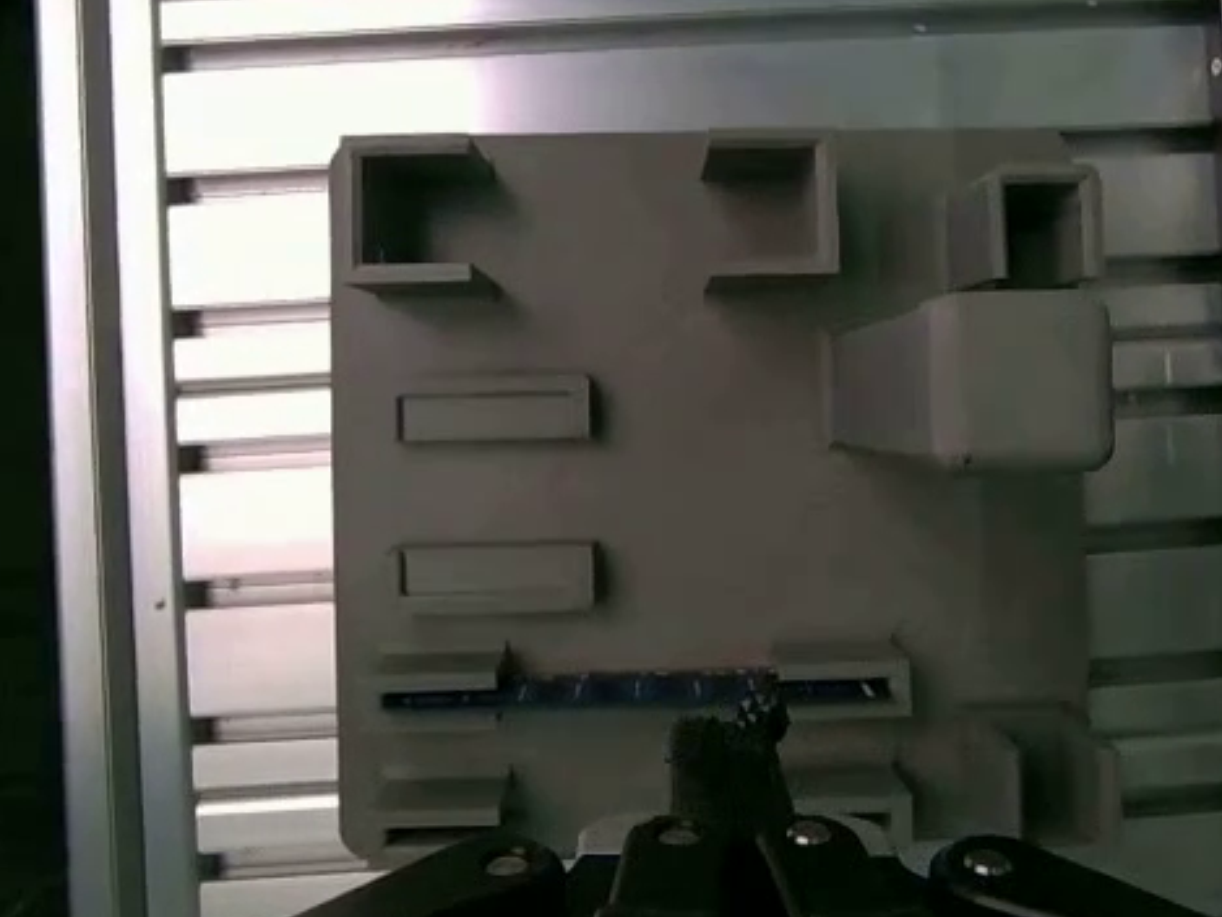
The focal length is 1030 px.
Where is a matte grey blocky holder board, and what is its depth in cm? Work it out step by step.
Pixel: (704, 412)
Edge pixels: (334, 500), (1077, 490)
Size in the image = sqrt((1077 - 334)^2 + (500 - 490)^2) = 743 px
True size ≈ 21.6 cm
Distance = focal length * true size / size in the image = 1030 * 21.6 / 743 = 29.9 cm
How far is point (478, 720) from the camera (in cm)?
27.1
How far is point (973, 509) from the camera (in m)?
0.300
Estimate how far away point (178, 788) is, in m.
0.298
